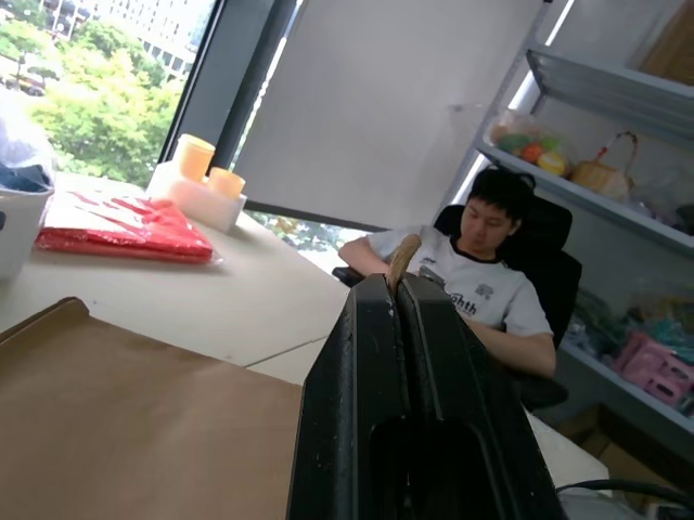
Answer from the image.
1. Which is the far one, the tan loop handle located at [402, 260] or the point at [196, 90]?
the point at [196, 90]
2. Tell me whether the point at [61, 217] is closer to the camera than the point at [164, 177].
yes
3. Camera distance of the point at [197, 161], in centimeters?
72.0 cm
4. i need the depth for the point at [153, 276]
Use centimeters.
50.7 cm
